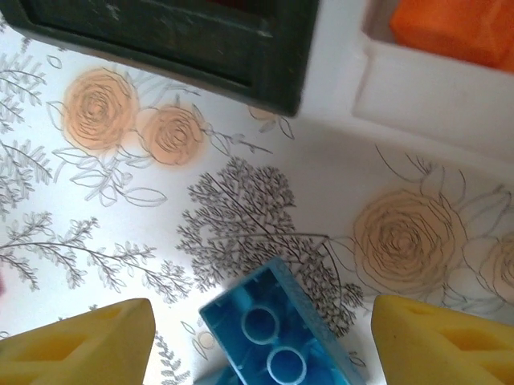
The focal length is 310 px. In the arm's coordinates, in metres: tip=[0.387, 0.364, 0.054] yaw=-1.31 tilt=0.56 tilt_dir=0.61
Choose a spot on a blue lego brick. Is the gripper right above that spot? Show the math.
Blue lego brick: pixel (277, 341)
Where the gripper would land: (273, 296)
Error right in the picture ≈ 0.003 m
Error up in the picture ≈ -0.013 m
Picture right, in the arm's axes = (cos(yaw), sin(yaw)) = (cos(-1.31), sin(-1.31)) = (0.258, -0.966)
Picture up, in the arm's axes = (-sin(yaw), cos(yaw)) = (0.966, 0.258)
Move = error right × picture right + error up × picture up = 0.003 × (0.258, -0.966) + (-0.013) × (0.966, 0.258) = (-0.012, -0.006) m
Target = tip + move = (0.387, 0.364) + (-0.012, -0.006) = (0.375, 0.358) m
Distance to move = √((-0.012)² + (-0.006)²) = 0.013 m
Lined up (within 0.02 m)? 0.013 < 0.02, so yes
